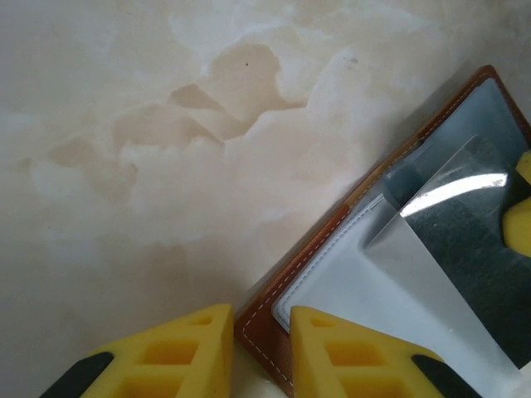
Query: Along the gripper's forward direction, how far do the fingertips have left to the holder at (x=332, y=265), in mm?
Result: 19mm
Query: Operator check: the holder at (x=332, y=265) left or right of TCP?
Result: right
